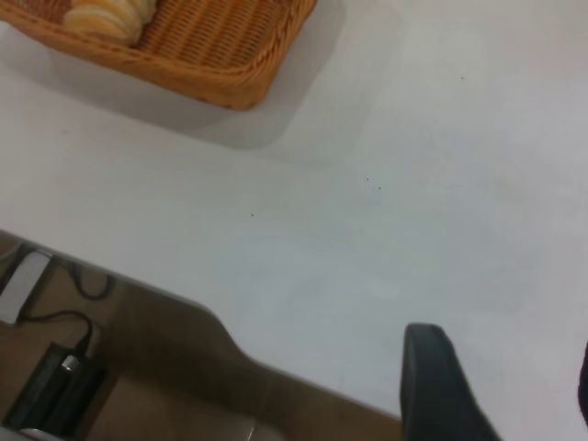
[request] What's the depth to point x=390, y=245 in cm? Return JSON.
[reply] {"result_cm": 44.6}
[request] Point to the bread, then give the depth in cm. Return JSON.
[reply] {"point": [107, 16], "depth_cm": 47.1}
